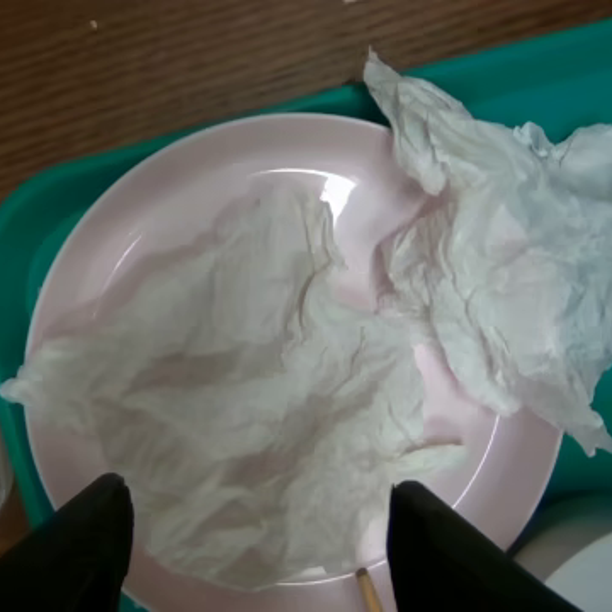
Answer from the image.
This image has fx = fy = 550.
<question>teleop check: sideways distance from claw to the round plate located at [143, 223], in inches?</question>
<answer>1.5 to the left</answer>
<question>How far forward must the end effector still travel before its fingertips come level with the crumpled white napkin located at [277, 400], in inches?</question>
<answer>3.9</answer>
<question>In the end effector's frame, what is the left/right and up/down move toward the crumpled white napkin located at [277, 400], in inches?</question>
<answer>0.3 to the right; 1.9 down</answer>
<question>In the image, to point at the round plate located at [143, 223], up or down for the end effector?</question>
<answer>up</answer>
